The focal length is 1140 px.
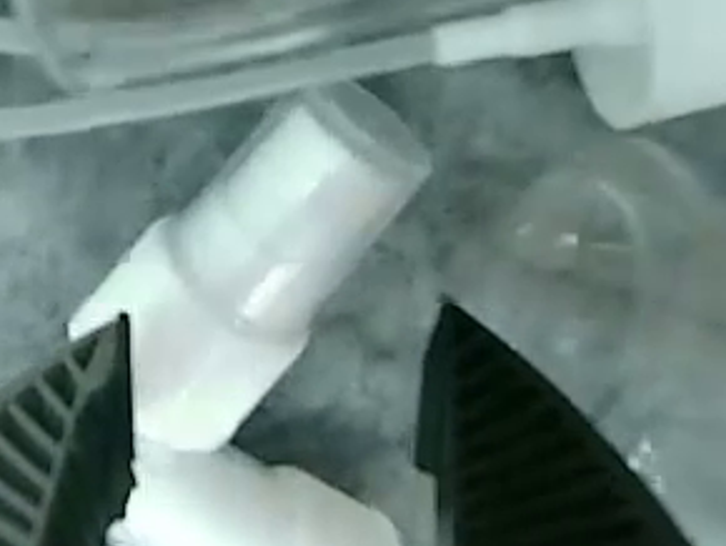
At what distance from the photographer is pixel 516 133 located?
132 mm

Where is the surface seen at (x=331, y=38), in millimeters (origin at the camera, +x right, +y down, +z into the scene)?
(-3, -25, 122)

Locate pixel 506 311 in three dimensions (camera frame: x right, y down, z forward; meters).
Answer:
(0.018, 0.005, 0.149)

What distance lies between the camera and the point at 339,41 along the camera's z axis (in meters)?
0.12

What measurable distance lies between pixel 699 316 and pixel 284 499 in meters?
0.06

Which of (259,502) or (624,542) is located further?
(259,502)

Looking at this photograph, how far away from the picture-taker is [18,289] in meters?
0.14

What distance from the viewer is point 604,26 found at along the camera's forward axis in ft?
0.39

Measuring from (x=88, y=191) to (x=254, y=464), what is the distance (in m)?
0.04

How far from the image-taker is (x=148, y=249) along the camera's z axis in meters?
0.13

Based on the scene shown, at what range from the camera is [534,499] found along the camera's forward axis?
0.339 feet

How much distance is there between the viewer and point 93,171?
0.413ft

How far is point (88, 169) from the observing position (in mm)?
126

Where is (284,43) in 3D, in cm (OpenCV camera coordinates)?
(-0.8, -2.5, 12.1)

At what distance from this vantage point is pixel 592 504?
0.339 ft

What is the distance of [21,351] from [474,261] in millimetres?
58

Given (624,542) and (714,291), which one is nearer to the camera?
(624,542)

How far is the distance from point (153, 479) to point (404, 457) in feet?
0.14

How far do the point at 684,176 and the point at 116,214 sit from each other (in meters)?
0.07
